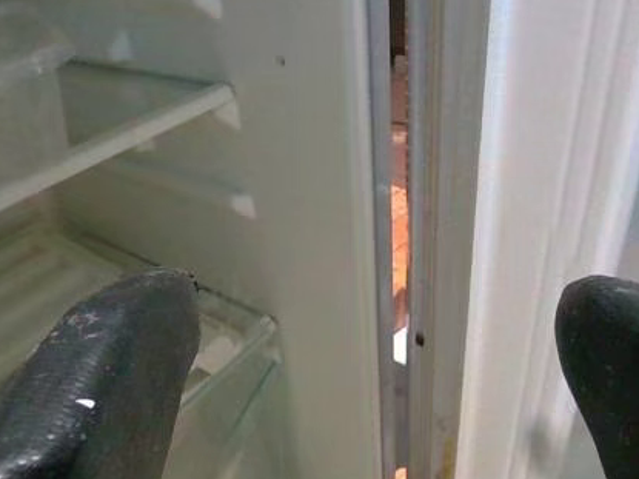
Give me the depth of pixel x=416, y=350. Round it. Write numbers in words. forty-one centimetres
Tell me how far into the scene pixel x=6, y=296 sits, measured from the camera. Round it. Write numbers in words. forty-eight centimetres
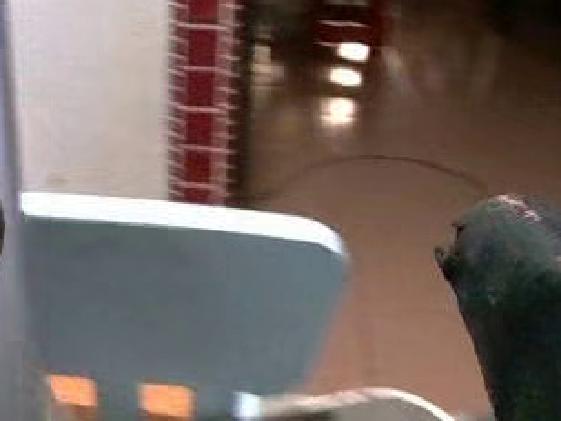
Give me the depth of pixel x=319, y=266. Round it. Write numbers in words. fifty-five centimetres
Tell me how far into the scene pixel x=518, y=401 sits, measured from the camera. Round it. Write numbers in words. nine centimetres
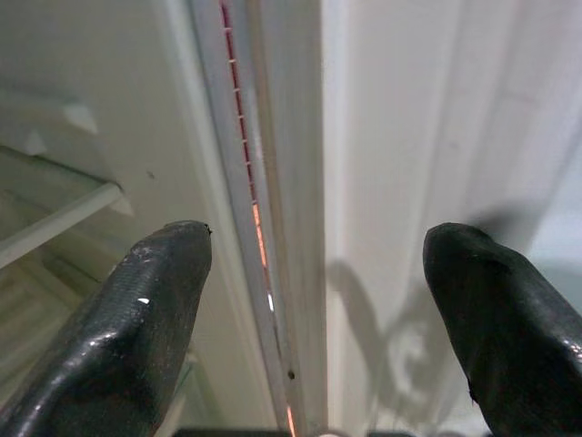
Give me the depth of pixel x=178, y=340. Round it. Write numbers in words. eight centimetres
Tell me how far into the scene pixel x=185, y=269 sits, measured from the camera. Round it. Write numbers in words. eight centimetres
